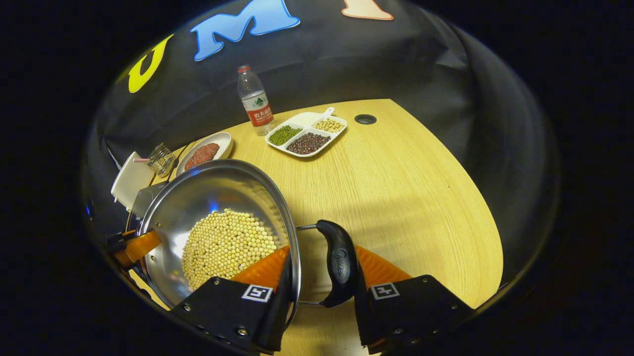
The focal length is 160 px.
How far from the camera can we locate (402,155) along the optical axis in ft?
0.85

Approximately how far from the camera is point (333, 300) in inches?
3.03

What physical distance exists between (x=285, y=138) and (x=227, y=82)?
13.25 inches

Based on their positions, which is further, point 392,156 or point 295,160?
point 295,160

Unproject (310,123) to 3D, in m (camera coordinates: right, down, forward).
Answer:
(-0.017, -0.160, 0.358)

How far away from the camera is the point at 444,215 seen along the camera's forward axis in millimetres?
169

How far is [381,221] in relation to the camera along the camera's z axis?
0.19 meters

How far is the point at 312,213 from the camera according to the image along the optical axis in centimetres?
22.1

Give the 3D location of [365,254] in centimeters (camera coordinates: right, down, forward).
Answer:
(3.8, 6.6, 11.0)

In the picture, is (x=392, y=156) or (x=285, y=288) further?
(x=392, y=156)

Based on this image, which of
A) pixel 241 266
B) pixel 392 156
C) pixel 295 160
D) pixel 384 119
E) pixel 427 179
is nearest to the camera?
pixel 241 266

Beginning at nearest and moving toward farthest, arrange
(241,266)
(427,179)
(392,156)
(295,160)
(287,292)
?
1. (287,292)
2. (241,266)
3. (427,179)
4. (392,156)
5. (295,160)

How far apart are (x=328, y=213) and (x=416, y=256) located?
0.14 meters

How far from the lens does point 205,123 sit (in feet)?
1.52

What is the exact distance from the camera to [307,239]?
0.20 meters

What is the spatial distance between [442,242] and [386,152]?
0.660 feet

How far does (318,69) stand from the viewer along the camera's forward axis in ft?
1.18

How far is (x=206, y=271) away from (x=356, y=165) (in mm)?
305

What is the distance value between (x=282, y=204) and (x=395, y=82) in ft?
1.78

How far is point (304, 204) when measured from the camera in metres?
0.23

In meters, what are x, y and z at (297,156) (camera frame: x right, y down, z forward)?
(-0.041, -0.058, 0.311)

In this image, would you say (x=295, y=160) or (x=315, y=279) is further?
(x=295, y=160)

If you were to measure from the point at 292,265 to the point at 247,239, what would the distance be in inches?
4.37
